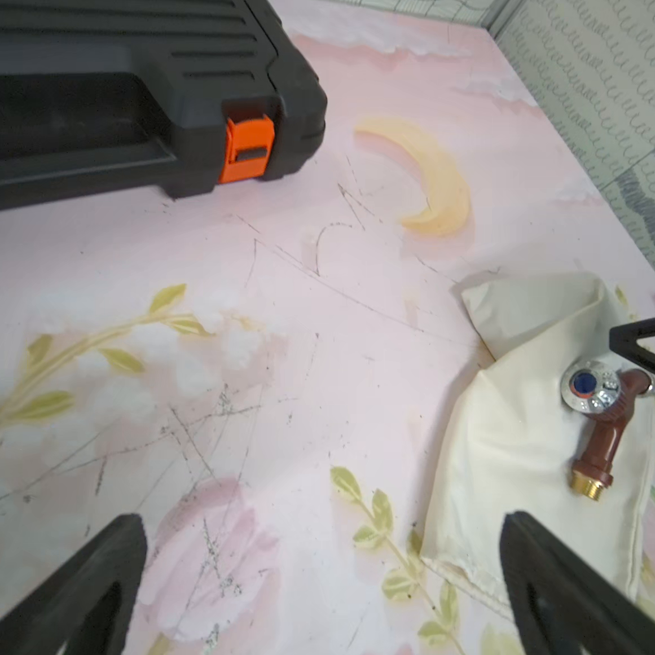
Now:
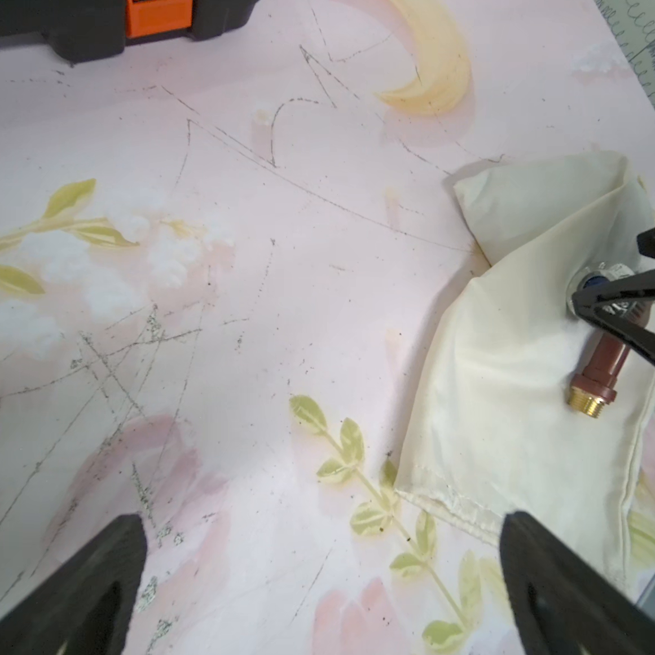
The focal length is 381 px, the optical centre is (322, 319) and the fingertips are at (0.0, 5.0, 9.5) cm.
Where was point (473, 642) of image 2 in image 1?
out of view
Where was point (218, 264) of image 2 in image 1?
[274, 352]
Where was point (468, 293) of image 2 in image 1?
[477, 383]
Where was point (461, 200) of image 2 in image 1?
[468, 305]
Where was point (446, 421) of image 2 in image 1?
[463, 495]
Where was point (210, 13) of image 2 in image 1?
[278, 165]
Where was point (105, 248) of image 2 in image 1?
[190, 337]
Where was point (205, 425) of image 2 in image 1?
[262, 488]
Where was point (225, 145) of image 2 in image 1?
[281, 258]
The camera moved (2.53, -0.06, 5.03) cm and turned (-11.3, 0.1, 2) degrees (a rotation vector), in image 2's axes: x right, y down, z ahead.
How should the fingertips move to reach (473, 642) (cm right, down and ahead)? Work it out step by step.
Same point in image 1: out of view, so can't triangulate
Estimated depth ≈ 21.7 cm
Right of the camera ≈ 8.6 cm
Down from the camera ≈ 17.3 cm
Offset = (right, down, depth) - fingertips = (8.6, 17.3, 21.7) - (0.0, 5.0, 9.5) = (8.6, 12.3, 12.2) cm
Would the fingertips close on that exact spot? no
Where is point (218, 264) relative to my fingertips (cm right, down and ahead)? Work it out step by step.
Same point in image 1: (274, 352)
Lens distortion: small
With the camera's turn undone = (274, 352) rotated by (11.3, -0.1, -2) degrees = (273, 278)
Shift in x = 273 - 218 = 55 px
Pixels from centre = 273 - 322 = -49 px
Depth = (focal length × move right - pixels from centre × move ahead) / shift = (381 × 2.53 - (-49) × 5.03) / 55 = (963.93 - (-246.47)) / 55 = 1210.4 / 55 = 22.0 cm
Right of the camera ≈ -6.0 cm
Down from the camera ≈ -3.0 cm
Offset = (right, down, depth) - fingertips = (-6.0, -3.0, 22.0) - (0.0, 5.0, 9.5) = (-6.0, -8.0, 12.5) cm
Would the fingertips close on that exact spot? no
